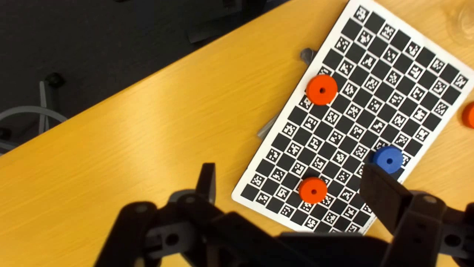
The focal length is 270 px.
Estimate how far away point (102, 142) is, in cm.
37.8
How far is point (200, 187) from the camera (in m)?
0.128
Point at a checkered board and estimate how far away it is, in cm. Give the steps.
Position in the image: (401, 29)
Opposite edges: (278, 222), (418, 32)
Span in pixels = √((418 - 278)² + (222 - 32)²) = 236 px
Real span ≈ 29.9 cm
Depth = focal length × real span / span in pixels = 270 × 29.9 / 236 = 34.2 cm
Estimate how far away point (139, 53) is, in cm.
138.1
